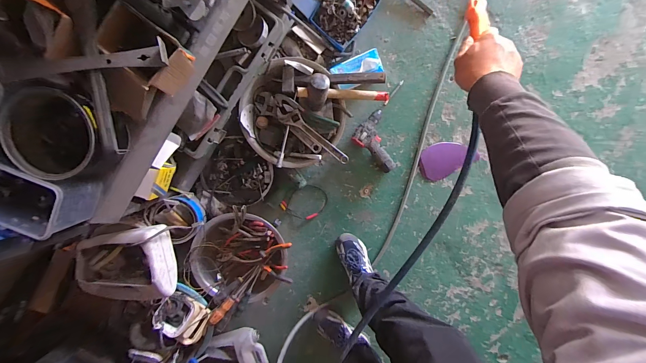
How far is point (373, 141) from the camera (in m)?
0.998
